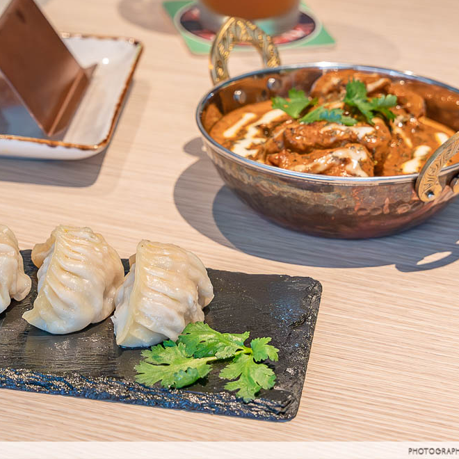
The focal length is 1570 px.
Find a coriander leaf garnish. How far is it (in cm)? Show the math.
Position in the image: (207, 352)
Endpoints: (138, 363), (277, 359)
Apparent span = sqrt((277 - 138)^2 + (363 - 359)^2) = 139 px
Physical span: about 6.4 cm
Distance = focal length * physical span / apparent span = 1570 * 6.4 / 139 = 72.3 cm
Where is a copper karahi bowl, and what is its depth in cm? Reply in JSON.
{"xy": [336, 191], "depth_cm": 76.4}
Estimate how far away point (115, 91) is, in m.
0.96
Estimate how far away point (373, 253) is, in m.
0.81
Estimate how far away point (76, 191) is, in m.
0.87
